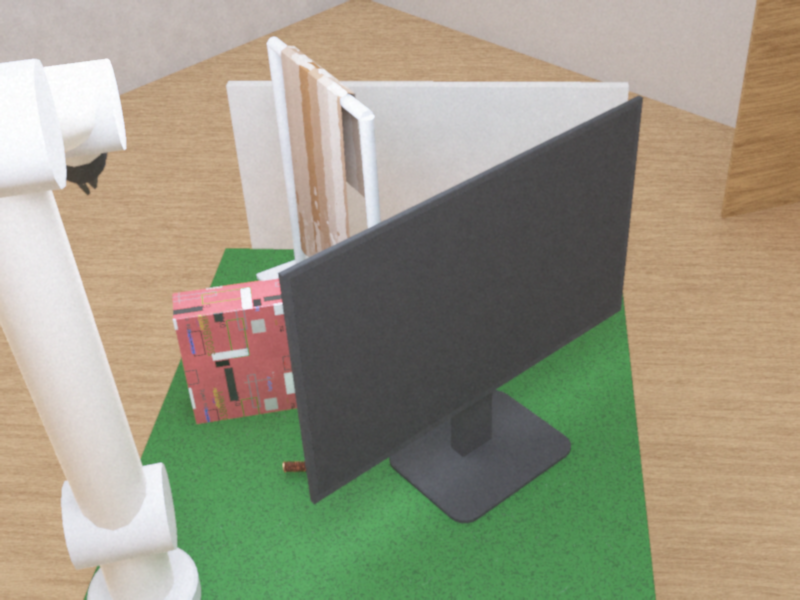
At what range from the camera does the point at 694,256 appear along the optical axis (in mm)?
3169

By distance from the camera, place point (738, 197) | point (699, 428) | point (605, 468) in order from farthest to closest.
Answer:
point (738, 197)
point (699, 428)
point (605, 468)

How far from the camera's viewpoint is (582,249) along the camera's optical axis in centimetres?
141.2

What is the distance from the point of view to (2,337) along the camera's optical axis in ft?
9.879

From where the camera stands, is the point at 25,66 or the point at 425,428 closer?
the point at 25,66

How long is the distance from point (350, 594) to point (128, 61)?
10.865ft

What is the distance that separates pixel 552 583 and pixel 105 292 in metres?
2.171

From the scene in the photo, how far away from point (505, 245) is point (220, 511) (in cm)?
53.1

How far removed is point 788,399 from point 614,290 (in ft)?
4.456

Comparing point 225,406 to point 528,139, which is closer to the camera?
point 225,406

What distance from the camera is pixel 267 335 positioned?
1490mm

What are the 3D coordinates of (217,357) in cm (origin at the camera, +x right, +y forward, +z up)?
(-25.9, 149.7, -8.2)

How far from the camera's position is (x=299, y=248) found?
6.009 ft

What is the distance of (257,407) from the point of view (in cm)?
156.7

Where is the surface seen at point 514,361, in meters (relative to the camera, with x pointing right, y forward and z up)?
(0.155, 1.428, -0.083)

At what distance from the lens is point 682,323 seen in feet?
9.586

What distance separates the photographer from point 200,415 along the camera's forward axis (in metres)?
1.556
